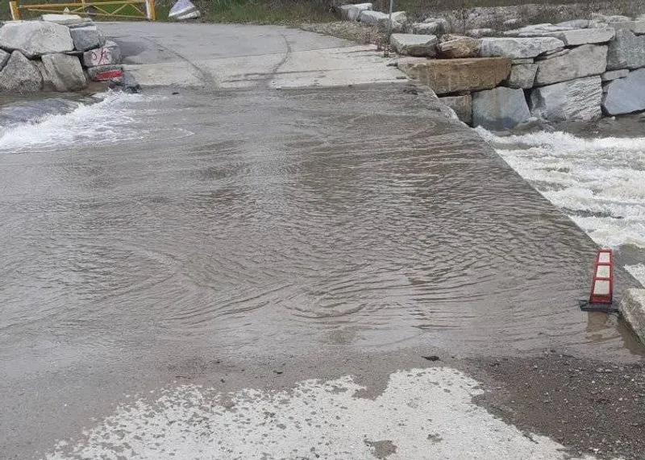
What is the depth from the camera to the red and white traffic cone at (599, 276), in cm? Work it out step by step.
Edges: (601, 248), (601, 312)
Real size across the view ≈ 37.8 cm
Size in the image = 312 − 248 = 64 px
Focal length ≈ 660 px
Depth = focal length × real size / size in the image = 660 × 37.8 / 64 = 389.8 cm
